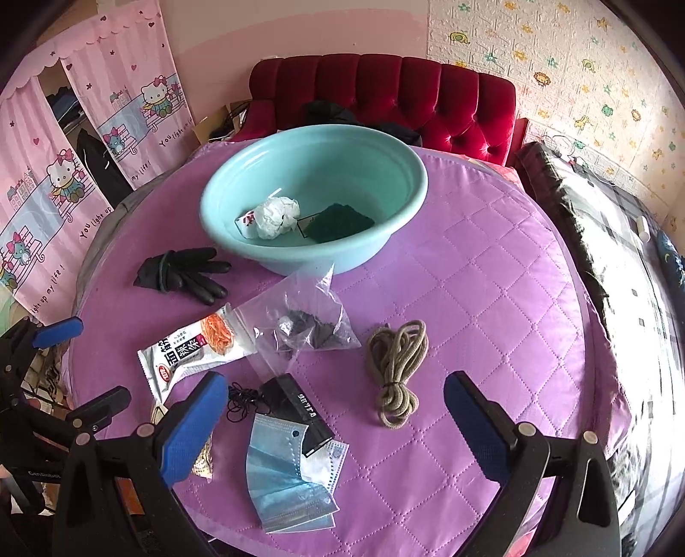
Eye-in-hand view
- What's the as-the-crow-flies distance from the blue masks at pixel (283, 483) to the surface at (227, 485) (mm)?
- As the crow flies, the blue masks at pixel (283, 483) to the surface at (227, 485) is 83 mm.
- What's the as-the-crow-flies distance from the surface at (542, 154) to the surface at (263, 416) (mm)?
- As the crow flies, the surface at (542, 154) to the surface at (263, 416) is 1421 mm.
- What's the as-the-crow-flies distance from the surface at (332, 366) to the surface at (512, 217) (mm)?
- As the crow flies, the surface at (332, 366) to the surface at (512, 217) is 353 mm.
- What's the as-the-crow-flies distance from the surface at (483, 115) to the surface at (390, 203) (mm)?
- As the crow flies, the surface at (483, 115) to the surface at (390, 203) is 974 mm.
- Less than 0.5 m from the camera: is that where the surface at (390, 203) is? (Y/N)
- Y.
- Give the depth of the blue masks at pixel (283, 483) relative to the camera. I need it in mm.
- Looking through the camera, the blue masks at pixel (283, 483) is about 170 mm away.
